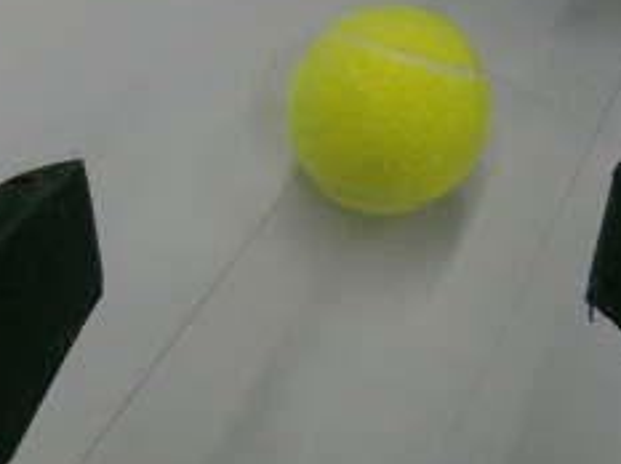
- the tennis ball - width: 2.4 inches
